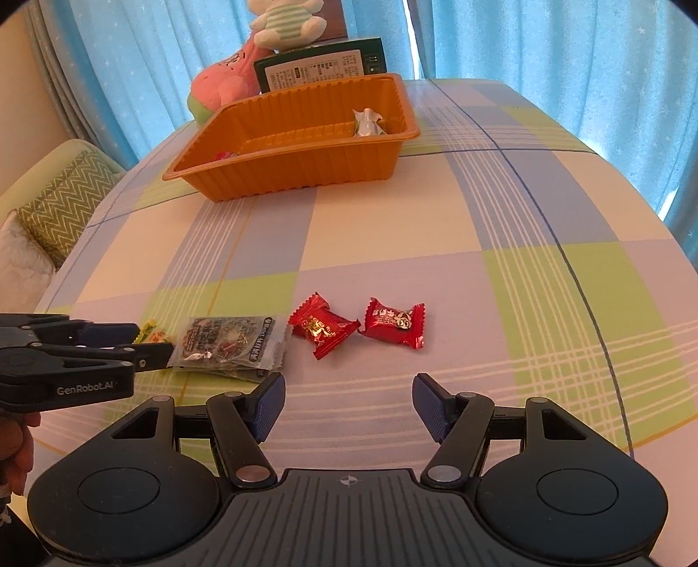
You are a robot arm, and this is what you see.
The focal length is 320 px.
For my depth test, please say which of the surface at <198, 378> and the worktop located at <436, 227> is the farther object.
worktop located at <436, 227>
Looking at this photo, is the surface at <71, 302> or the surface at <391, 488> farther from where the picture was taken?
surface at <71, 302>
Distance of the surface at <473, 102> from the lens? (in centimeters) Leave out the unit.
45.4
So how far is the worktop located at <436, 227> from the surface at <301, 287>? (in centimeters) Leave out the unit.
12.3
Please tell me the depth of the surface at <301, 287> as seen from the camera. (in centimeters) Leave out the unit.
24.6
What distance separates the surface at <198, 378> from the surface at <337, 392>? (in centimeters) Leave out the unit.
10.0
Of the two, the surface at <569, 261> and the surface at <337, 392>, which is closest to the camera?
surface at <337, 392>
